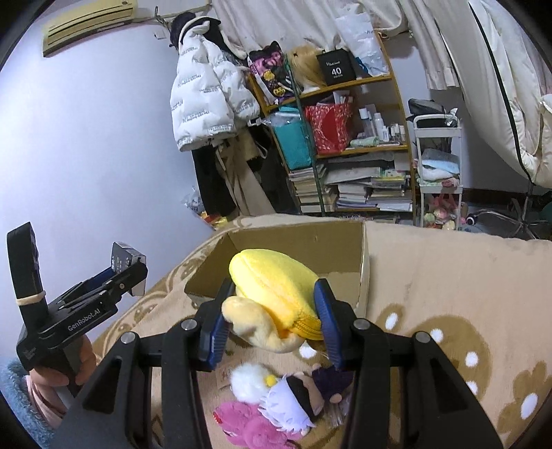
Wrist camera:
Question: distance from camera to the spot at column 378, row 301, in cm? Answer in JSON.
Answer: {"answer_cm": 28.7}

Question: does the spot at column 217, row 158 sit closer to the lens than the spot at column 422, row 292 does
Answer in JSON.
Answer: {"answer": false}

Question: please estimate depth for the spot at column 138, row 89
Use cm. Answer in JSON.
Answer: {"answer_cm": 94.4}

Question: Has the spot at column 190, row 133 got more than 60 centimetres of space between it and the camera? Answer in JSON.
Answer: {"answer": true}

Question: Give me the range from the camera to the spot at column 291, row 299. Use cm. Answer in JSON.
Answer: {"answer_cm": 9.6}

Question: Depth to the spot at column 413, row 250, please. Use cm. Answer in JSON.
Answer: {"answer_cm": 33.6}

